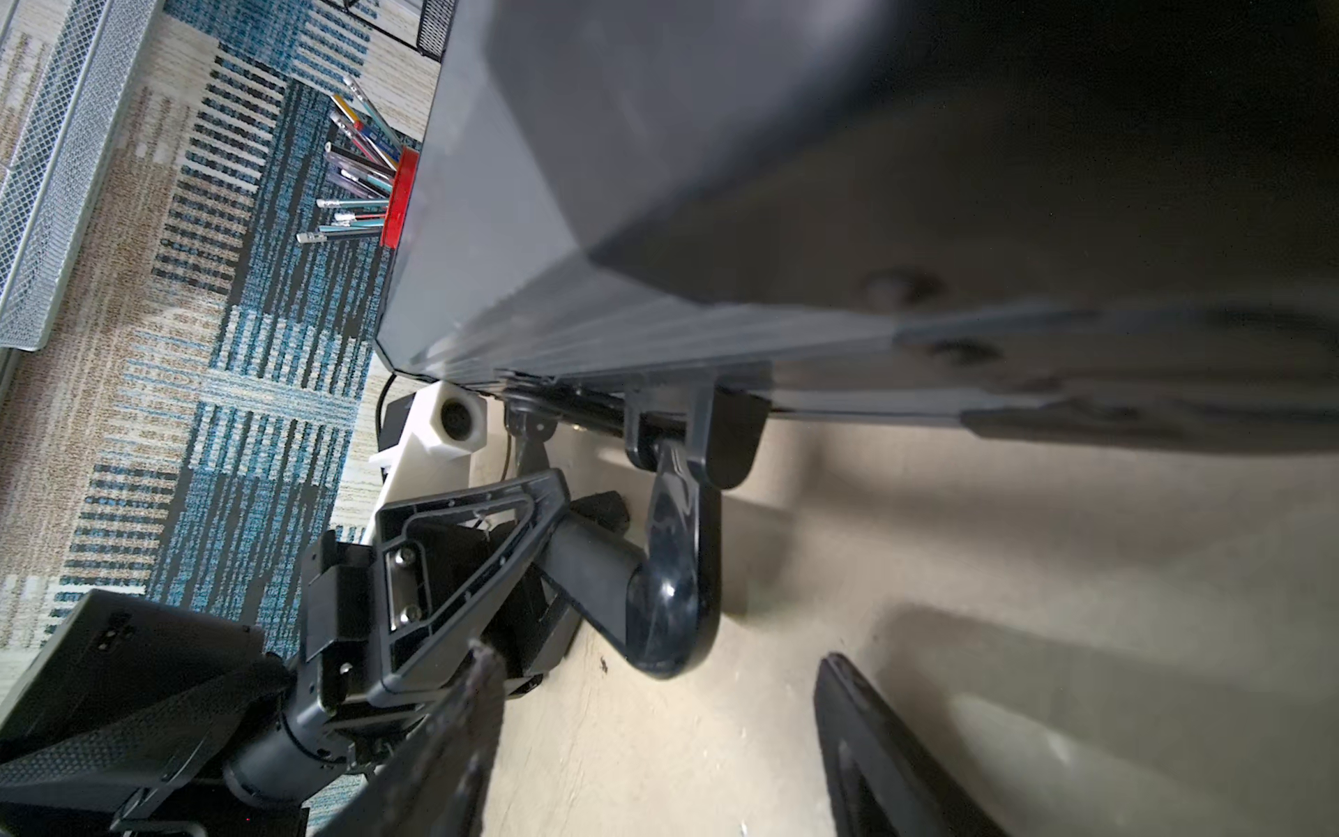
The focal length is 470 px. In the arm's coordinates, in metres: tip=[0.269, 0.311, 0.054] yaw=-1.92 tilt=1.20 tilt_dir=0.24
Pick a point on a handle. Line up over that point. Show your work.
Handle: pixel (671, 579)
Going straight down, the gripper lands at: (803, 677)
Error right in the picture ≈ -0.008 m
Error up in the picture ≈ 0.020 m
Picture right, in the arm's axes = (cos(yaw), sin(yaw)) = (cos(-1.92), sin(-1.92)) = (-0.342, -0.940)
Picture up, in the arm's axes = (-sin(yaw), cos(yaw)) = (0.940, -0.342)
Move = error right · picture right + error up · picture up = -0.008 · (-0.342, -0.940) + 0.020 · (0.940, -0.342) = (0.022, 0.001) m
Goal = tip + move = (0.269, 0.311) + (0.022, 0.001) = (0.291, 0.312) m
Length of the move = √(0.022² + 0.001²) = 0.022 m
Lined up already (within 0.02 m)? 0.022 ≥ 0.02, so no
